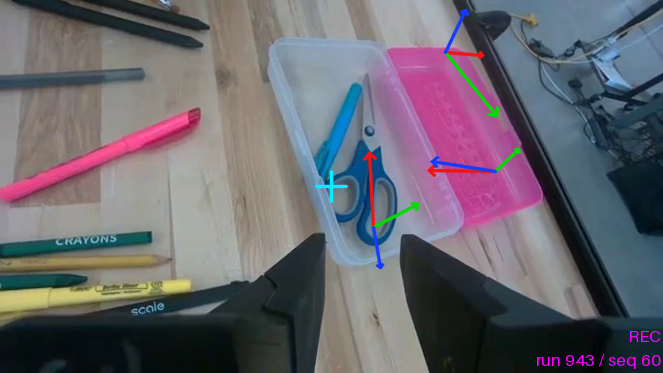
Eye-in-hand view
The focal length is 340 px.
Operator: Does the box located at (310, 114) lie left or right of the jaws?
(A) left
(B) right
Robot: (A) left
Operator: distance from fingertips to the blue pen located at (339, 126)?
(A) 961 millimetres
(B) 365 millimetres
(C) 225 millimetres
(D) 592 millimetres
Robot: (C) 225 millimetres
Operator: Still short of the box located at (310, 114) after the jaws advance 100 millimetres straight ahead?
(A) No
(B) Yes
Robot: (B) Yes
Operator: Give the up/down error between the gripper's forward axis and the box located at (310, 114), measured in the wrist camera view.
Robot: up by 8 millimetres
